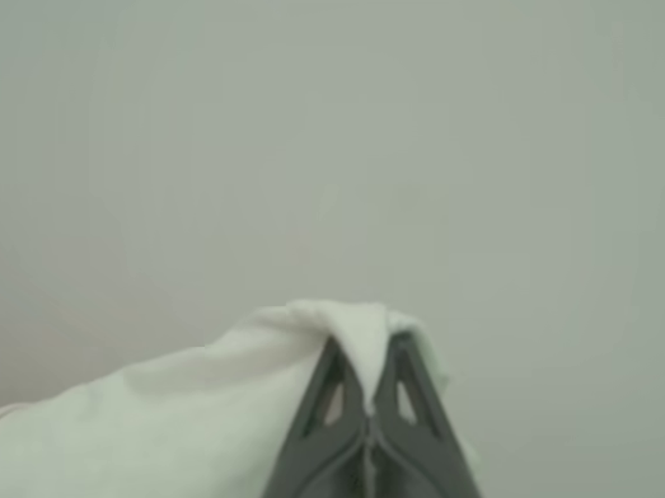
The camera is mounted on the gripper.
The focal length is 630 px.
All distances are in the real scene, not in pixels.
**Question:** How far off is the spot at pixel 294,170 from the spot at pixel 280,161?
**Answer:** Close to 0.008m.

**Question:** How far away does the spot at pixel 280,161 sit from the point where this was shot?
**Answer:** About 0.326m.

**Question:** What depth would a depth sensor at the camera report for the spot at pixel 366,238?
**Answer:** About 0.325m from the camera.

**Question:** Please tell me the depth of the spot at pixel 85,160 as seen from the camera.
**Answer:** Somewhere near 0.341m.

**Question:** How far is the spot at pixel 492,349 from me, looking through this camera?
**Answer:** 0.324m from the camera.

**Question:** Looking at this photo, what's the depth of the spot at pixel 294,170?
**Answer:** It's roughly 0.326m from the lens.

**Question:** How far is it from the spot at pixel 195,128 over to the spot at pixel 492,349?
**Answer:** They're about 0.194m apart.

**Question:** How much distance separates the camera from the spot at pixel 622,23?
**Answer:** 0.301m or so.

